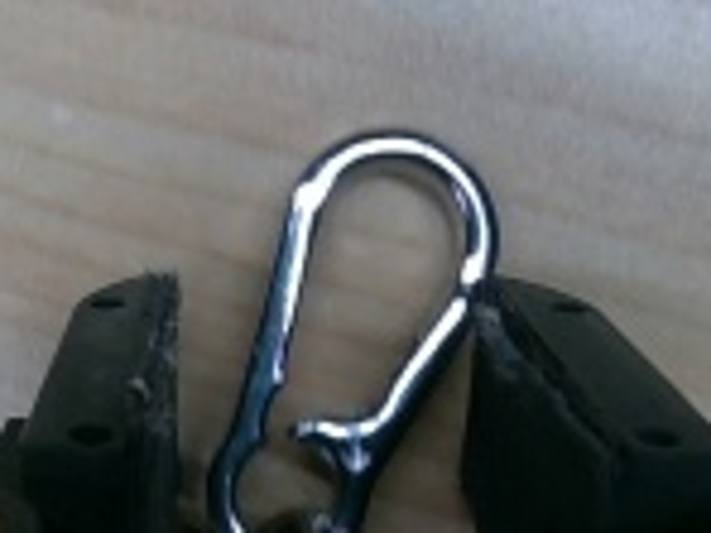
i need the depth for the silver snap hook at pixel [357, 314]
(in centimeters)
11
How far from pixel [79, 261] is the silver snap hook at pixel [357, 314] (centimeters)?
3
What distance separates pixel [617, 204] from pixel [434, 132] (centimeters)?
2
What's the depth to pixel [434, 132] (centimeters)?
11
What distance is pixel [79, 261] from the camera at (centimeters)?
11
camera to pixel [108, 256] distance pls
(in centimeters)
11
